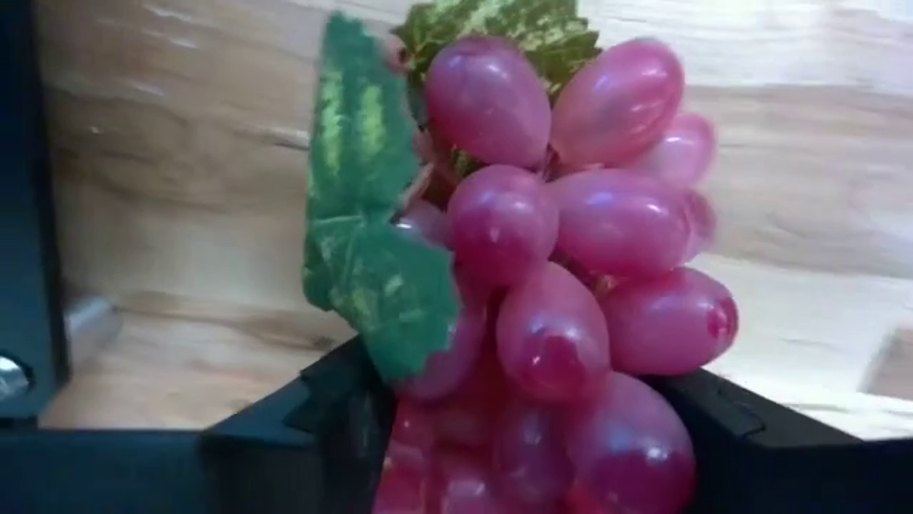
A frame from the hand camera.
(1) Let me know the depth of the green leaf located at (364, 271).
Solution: around 7.0cm
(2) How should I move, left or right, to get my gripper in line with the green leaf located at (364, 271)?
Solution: left
